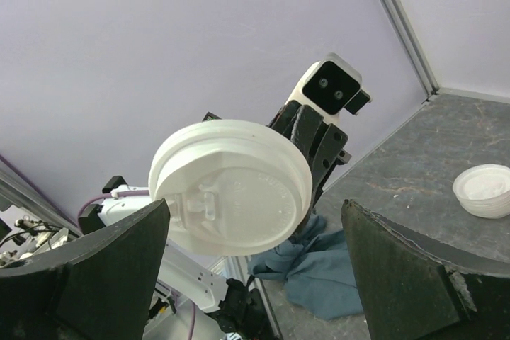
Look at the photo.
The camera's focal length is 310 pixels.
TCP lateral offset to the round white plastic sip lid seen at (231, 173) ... Left: 0.4 inches
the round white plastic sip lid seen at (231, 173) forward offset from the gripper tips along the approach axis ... 0.4 inches
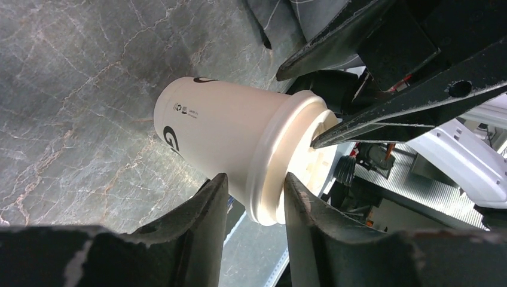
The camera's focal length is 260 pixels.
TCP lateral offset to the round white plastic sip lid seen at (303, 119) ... Right: 1.0 inches
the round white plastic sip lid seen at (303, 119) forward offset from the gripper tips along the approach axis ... 0.7 inches
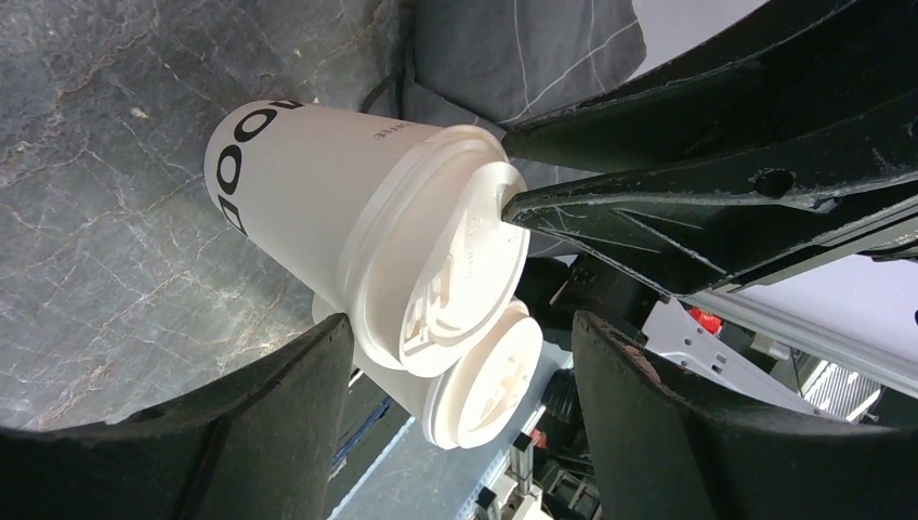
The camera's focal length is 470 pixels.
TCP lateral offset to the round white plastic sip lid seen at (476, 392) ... Right: 0.3 inches
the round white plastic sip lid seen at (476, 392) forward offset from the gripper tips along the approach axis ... 0.7 inches
